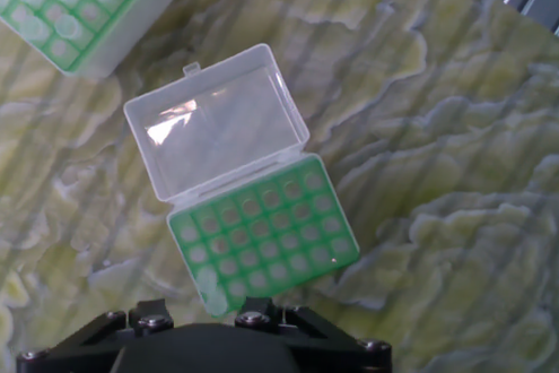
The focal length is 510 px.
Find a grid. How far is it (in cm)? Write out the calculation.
Pixel: (263, 237)
Opposite edges: (189, 269), (339, 206)
Size in pixels = sqrt((339 - 189)^2 + (269 - 206)^2) = 163 px
True size: about 12.1 cm
Distance = focal length * true size / size in pixels = 510 * 12.1 / 163 = 37.9 cm
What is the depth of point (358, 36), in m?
0.493
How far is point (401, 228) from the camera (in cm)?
51.5
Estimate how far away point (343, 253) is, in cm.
37.8
